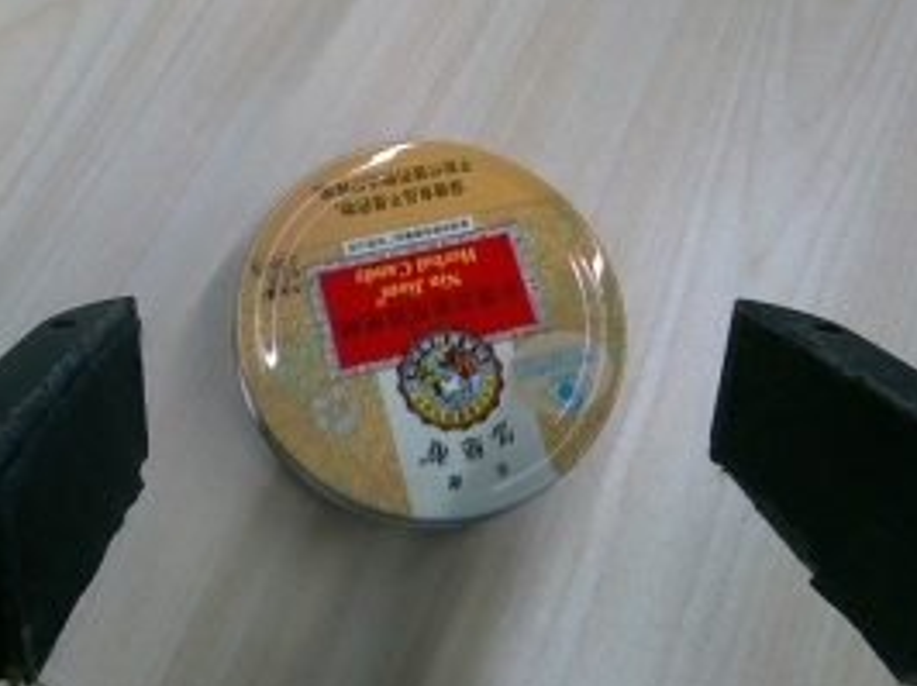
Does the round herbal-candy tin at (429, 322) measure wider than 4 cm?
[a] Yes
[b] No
a
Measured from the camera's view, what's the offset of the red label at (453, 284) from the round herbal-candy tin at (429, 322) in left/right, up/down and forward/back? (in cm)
0.5 cm right, 0.7 cm up and 0.3 cm forward.
